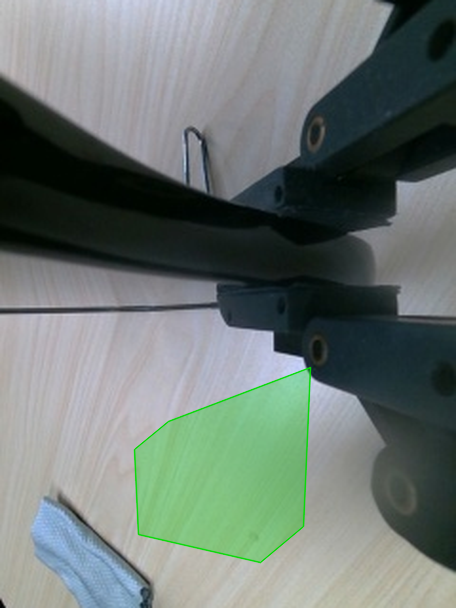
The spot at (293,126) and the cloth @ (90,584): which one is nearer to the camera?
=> spot at (293,126)
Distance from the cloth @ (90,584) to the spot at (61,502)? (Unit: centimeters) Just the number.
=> 6.8
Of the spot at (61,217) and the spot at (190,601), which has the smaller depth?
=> spot at (61,217)
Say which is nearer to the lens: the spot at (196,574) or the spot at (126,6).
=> spot at (126,6)
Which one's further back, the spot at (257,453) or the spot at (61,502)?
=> spot at (61,502)
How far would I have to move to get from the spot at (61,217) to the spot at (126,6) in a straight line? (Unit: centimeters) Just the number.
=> 22.4
